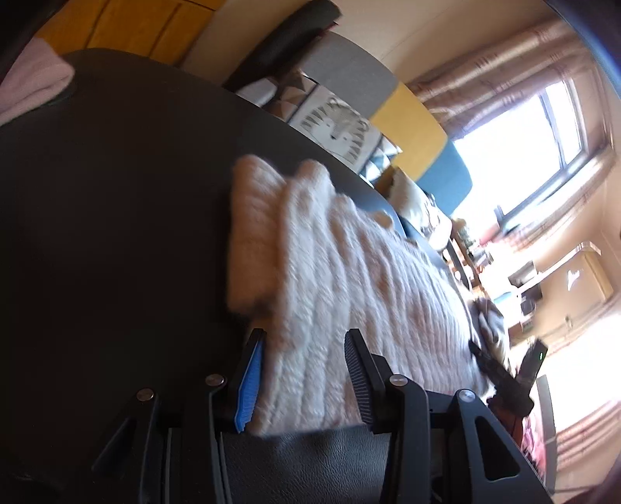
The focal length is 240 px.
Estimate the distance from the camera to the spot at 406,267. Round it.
In camera coordinates, the spot at 406,267 has a depth of 25 centimetres.
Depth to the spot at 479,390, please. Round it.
The image puts the spot at 479,390 at a depth of 28 centimetres.
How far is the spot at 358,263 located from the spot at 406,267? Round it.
The distance separating the spot at 358,263 and the spot at 406,267 is roughly 9 centimetres.
